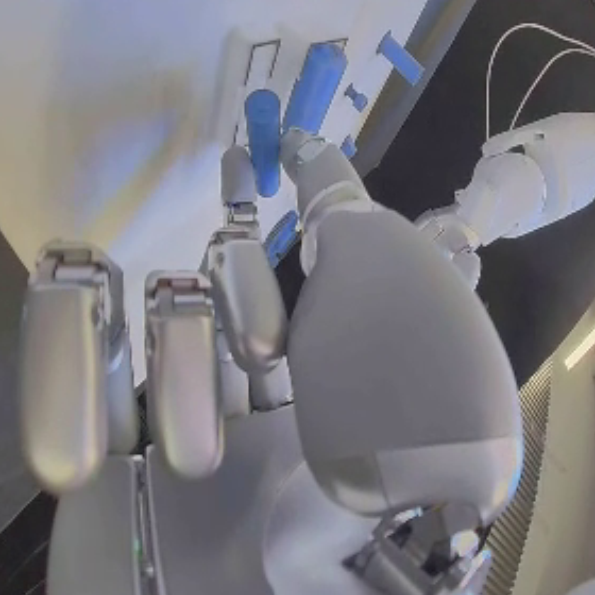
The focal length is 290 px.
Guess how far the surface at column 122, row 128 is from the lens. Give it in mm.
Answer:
93 millimetres
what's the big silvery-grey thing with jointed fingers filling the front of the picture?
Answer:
it's a robot hand.
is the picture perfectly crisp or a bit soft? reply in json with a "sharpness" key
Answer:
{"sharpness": "a bit soft"}
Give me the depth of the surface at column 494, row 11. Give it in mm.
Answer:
425 millimetres
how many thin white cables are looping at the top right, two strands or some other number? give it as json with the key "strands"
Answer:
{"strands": 2}
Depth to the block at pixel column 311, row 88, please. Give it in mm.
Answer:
139 millimetres
